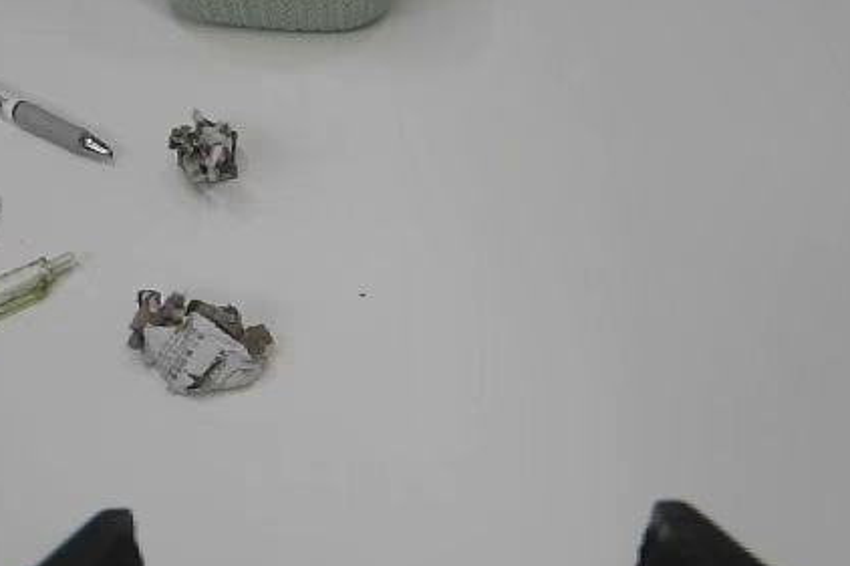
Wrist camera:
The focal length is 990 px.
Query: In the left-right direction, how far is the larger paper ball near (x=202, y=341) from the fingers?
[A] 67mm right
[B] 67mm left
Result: B
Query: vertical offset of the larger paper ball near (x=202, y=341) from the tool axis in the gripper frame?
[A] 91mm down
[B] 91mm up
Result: A
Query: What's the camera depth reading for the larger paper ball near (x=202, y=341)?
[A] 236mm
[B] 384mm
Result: B
